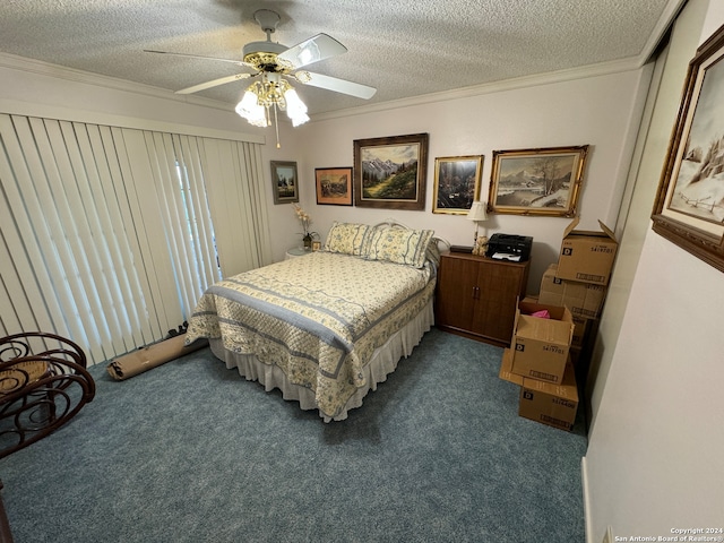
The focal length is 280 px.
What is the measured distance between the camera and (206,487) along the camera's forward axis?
4.97ft

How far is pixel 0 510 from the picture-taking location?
1172 millimetres

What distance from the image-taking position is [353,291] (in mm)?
2295

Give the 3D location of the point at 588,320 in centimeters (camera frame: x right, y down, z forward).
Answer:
(177, 38, 219)

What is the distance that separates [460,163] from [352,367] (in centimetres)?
239

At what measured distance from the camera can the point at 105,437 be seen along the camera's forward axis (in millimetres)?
1812

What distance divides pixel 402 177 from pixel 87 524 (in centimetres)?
358

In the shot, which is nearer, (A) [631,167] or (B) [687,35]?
(B) [687,35]

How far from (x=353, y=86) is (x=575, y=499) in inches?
101

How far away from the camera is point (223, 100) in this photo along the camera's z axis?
305cm

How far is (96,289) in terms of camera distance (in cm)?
247

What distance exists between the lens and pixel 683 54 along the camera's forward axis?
131cm

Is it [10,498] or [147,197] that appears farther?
[147,197]

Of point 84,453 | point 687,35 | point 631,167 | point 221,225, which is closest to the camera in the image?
point 687,35

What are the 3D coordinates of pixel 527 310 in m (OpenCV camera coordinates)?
(1.34, 0.32, 2.27)

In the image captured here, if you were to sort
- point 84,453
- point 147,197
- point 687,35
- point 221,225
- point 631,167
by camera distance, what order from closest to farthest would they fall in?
point 687,35 → point 84,453 → point 631,167 → point 147,197 → point 221,225

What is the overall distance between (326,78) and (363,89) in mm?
247

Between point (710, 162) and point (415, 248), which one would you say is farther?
point (415, 248)

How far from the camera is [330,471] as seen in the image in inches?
62.7

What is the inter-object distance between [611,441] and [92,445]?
2.84 meters

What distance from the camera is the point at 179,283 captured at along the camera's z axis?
3.03m

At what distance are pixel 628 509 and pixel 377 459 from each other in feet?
3.68

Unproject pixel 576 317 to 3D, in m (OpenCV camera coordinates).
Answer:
(1.68, 0.36, 2.20)
